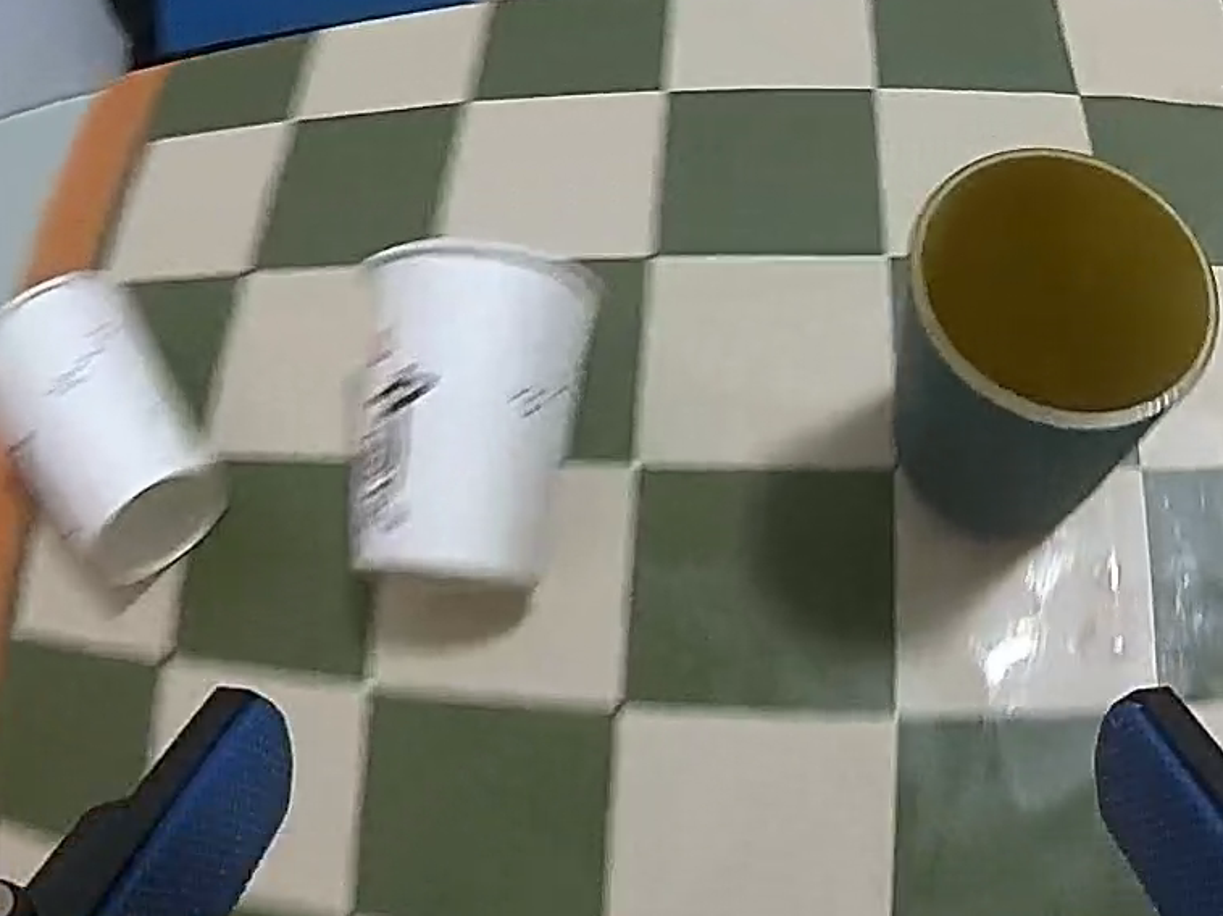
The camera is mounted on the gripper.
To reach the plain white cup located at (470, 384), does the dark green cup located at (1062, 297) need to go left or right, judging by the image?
Left.
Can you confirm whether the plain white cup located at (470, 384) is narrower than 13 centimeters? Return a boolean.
True
